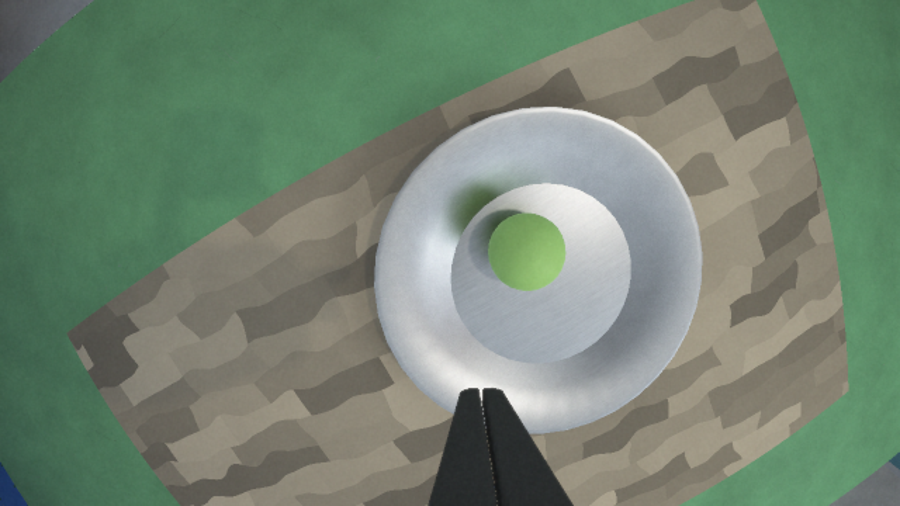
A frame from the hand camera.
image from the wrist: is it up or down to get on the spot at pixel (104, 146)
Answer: Up
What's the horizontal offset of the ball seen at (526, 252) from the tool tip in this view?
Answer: 0.031 m to the right
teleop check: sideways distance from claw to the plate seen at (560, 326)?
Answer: 0.061 m to the right
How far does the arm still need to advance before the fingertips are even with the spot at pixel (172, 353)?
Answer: 0.152 m
